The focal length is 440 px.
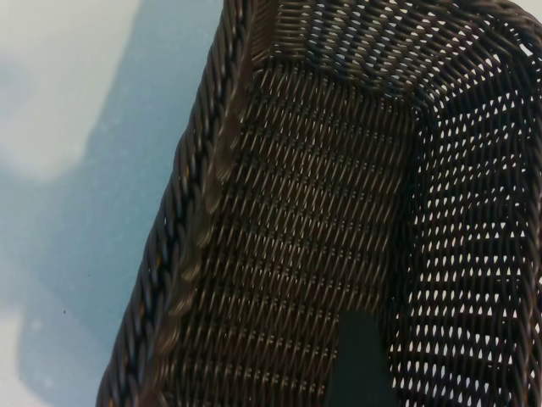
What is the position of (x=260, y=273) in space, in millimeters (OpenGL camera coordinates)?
(-10, -53, -284)

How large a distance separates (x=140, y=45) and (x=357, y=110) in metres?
0.164

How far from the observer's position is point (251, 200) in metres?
0.291

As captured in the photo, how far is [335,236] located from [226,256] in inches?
3.06

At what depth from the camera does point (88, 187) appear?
282 millimetres

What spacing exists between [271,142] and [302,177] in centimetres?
3.3

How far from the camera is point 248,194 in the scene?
0.291 m

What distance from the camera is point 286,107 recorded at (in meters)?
0.311

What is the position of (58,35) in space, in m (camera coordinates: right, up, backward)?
(-0.145, 0.105, -0.295)

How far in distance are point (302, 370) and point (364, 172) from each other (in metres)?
0.143

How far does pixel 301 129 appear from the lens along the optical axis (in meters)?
0.312

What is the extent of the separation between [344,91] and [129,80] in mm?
154

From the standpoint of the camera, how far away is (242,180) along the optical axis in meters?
0.291

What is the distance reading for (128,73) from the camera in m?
0.305

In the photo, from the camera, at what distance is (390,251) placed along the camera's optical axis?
31.5 cm

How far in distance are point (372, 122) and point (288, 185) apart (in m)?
0.085

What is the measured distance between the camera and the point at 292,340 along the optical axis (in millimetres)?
281

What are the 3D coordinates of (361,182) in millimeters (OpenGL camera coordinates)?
(62, 7, -318)
